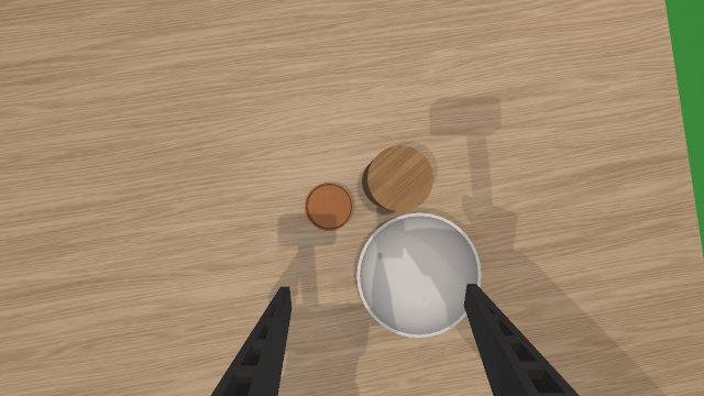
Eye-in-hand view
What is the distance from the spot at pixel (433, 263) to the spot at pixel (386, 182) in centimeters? 13.3 cm
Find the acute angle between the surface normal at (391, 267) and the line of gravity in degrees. 0°
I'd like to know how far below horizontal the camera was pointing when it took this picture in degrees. 88°
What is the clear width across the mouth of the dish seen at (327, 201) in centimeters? 4.8 cm
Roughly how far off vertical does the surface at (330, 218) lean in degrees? 90°
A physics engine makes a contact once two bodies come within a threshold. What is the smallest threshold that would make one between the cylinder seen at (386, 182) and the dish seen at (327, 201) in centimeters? 1.5 cm
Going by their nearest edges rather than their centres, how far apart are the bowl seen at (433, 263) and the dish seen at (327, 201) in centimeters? 3.1 cm
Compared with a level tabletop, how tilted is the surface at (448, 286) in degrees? 31°
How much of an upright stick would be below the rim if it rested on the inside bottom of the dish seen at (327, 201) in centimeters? 0.8 cm
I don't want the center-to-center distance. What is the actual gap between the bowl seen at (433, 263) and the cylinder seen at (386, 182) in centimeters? 0.8 cm
